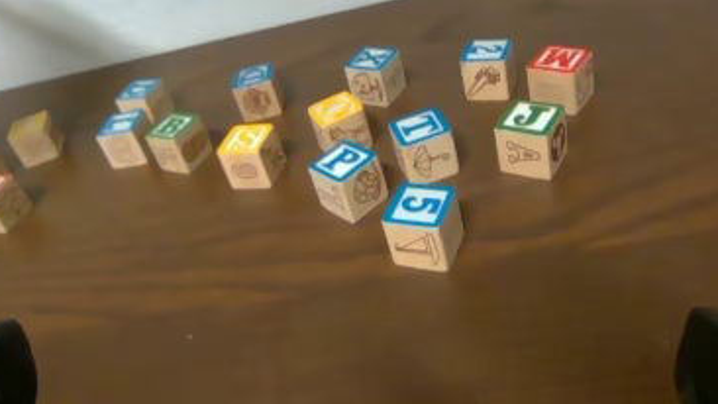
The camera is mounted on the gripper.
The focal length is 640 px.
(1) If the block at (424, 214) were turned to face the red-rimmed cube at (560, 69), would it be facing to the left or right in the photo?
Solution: right
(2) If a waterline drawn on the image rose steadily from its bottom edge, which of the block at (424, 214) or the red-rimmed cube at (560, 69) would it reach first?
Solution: the block
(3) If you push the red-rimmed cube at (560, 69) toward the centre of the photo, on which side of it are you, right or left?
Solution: right
